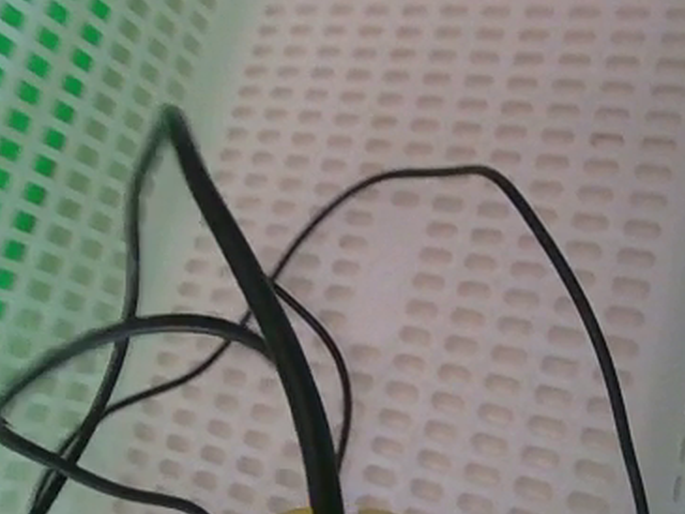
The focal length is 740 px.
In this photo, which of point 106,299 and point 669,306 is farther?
point 106,299

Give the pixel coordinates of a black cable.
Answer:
[278, 329]

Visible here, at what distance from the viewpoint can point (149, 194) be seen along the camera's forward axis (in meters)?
0.289

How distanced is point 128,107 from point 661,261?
195 mm

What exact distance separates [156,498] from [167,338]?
5.9cm

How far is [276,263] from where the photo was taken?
0.898 feet

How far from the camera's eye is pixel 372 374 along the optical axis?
24.7 centimetres

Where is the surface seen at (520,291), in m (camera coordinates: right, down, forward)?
(0.057, 0.011, 0.237)

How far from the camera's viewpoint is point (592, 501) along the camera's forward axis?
210mm

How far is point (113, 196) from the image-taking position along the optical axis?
10.92 inches

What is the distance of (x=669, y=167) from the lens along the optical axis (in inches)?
9.07

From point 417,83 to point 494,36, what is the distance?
1.25 inches

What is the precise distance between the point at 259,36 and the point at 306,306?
0.120 metres

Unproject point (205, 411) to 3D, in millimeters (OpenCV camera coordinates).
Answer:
(-50, 56, 266)

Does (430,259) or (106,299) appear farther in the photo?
(106,299)

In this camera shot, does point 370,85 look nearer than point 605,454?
No

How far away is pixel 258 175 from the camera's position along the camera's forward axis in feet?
0.948

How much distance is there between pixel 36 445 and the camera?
0.258 meters
